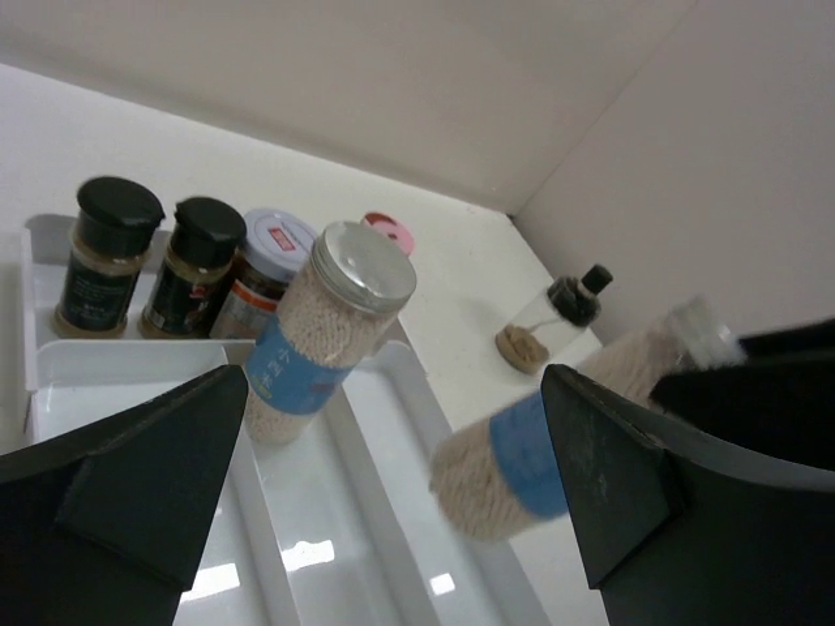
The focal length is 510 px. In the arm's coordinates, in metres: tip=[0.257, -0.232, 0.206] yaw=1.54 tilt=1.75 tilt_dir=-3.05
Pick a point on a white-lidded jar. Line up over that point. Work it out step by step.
White-lidded jar: at (355, 283)
Where the gripper would land: (193, 612)
Gap right in the picture ≈ 0.001 m
Gap up in the picture ≈ 0.099 m
Picture right, in the arm's axes = (cos(yaw), sin(yaw)) = (cos(1.54), sin(1.54)) = (0.031, 1.000)
Picture up, in the arm's axes = (-sin(yaw), cos(yaw)) = (-1.000, 0.031)
Move = gap right × picture right + gap up × picture up = 0.001 × (0.031, 1.000) + 0.099 × (-1.000, 0.031) = (-0.099, 0.004) m
New position = tip + move = (0.257, -0.232) + (-0.099, 0.004) = (0.158, -0.228) m
Distance to move = √((-0.099)² + 0.004²) = 0.099 m
Lined up already (within 0.02 m)? 0.099 ≥ 0.02, so no
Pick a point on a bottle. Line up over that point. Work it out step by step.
Bottle: at (555, 318)
Where the gripper would land: (193, 612)
Gap right in the picture ≈ 0.253 m
Gap up in the picture ≈ 0.316 m
Picture right, in the arm's axes = (cos(yaw), sin(yaw)) = (cos(1.54), sin(1.54)) = (0.031, 1.000)
Picture up, in the arm's axes = (-sin(yaw), cos(yaw)) = (-1.000, 0.031)
Move = gap right × picture right + gap up × picture up = 0.253 × (0.031, 1.000) + 0.316 × (-1.000, 0.031) = (-0.308, 0.263) m
New position = tip + move = (0.257, -0.232) + (-0.308, 0.263) = (-0.051, 0.031) m
Distance to move = √((-0.308)² + 0.263²) = 0.405 m
Lined up already (within 0.02 m)? 0.405 ≥ 0.02, so no
